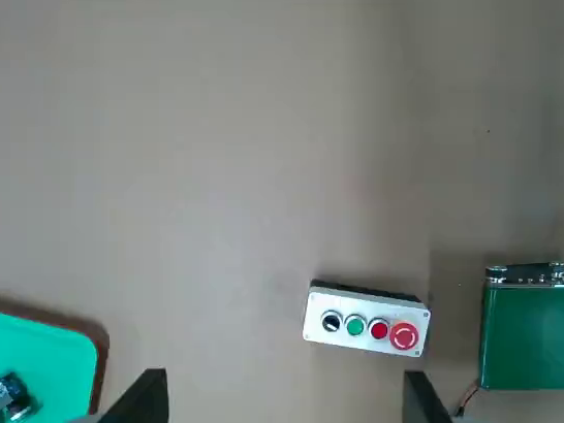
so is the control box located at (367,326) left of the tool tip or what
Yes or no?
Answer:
no
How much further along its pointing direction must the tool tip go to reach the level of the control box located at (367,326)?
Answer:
roughly 0.386 meters
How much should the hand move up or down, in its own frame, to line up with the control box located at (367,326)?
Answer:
0.108 meters down
